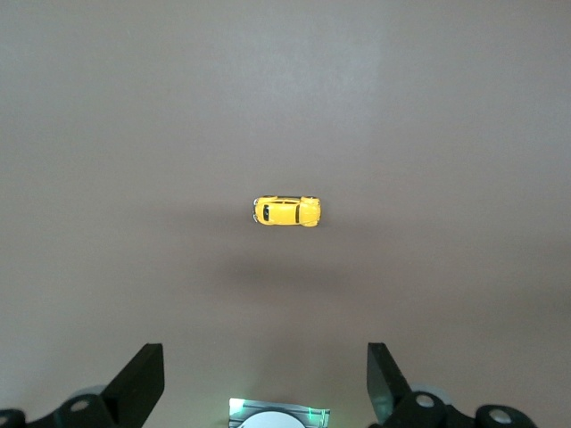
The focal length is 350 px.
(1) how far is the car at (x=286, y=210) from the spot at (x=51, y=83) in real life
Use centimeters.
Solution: 41.9
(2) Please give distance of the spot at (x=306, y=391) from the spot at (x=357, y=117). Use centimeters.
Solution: 51.1
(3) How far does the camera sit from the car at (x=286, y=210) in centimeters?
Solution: 54.3
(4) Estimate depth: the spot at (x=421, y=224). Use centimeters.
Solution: 57.6
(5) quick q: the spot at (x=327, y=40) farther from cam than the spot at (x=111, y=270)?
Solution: No
